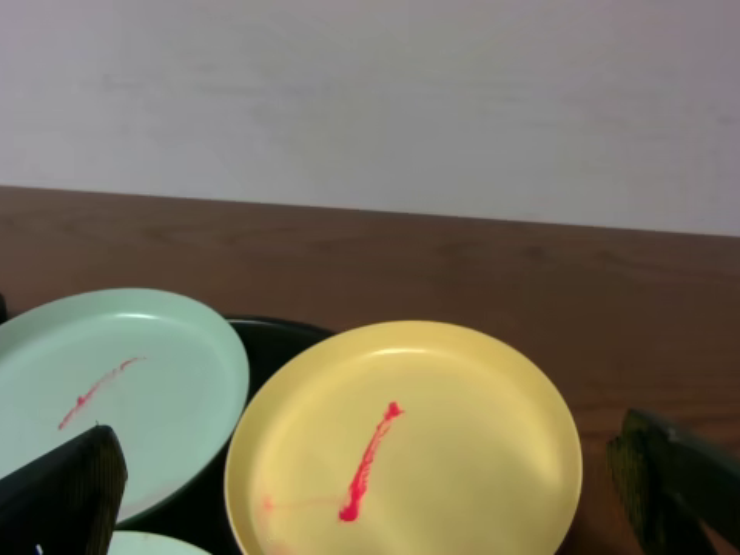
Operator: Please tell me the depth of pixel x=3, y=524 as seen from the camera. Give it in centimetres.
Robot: 6.3 cm, roughly.
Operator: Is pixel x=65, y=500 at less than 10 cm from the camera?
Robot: yes
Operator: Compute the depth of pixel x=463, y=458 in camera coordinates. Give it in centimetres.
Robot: Looks like 26.5 cm.
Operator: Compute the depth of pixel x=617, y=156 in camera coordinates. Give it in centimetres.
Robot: Pixel x=617, y=156 sits about 57.6 cm away.
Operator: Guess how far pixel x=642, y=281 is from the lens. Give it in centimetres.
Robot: Around 49.3 cm.
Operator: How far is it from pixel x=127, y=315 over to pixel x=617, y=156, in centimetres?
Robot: 53.5 cm or so.
